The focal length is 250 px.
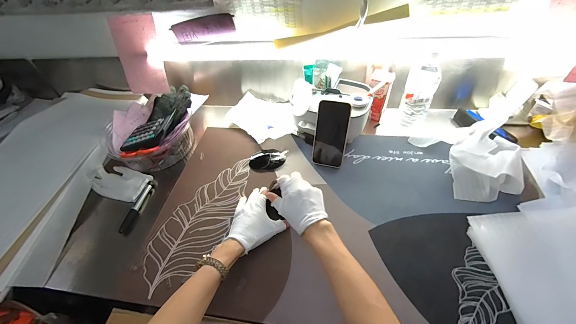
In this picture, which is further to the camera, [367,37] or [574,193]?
[367,37]

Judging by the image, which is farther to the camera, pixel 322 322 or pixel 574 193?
pixel 574 193

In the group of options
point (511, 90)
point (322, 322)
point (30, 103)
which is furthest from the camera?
point (30, 103)

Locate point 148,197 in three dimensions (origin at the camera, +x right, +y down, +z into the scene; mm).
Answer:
(-345, 89, 629)

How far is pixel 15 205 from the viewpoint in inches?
28.41

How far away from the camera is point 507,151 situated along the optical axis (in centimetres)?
56.2

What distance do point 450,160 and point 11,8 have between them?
1.34 meters

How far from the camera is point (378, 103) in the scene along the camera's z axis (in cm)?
71.3

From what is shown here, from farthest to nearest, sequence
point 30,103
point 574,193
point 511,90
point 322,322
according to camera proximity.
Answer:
point 30,103 > point 511,90 > point 574,193 > point 322,322

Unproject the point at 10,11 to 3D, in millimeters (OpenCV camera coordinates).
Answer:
(-861, -466, 789)

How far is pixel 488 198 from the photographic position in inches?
21.29

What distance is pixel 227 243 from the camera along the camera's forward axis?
1.493 ft

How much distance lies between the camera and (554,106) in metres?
0.63

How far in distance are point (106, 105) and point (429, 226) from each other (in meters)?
0.99

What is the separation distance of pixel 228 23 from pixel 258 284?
0.63 meters

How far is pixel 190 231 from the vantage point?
0.56 metres

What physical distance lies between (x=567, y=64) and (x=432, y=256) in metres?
0.56

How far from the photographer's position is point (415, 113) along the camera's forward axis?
0.66 m

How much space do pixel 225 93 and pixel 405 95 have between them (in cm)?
64.5

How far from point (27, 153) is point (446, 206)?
3.609 feet

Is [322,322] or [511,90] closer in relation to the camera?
[322,322]

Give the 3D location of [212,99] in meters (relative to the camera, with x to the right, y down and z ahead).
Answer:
(-0.286, -0.236, 0.961)

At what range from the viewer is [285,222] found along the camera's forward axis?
0.52 meters
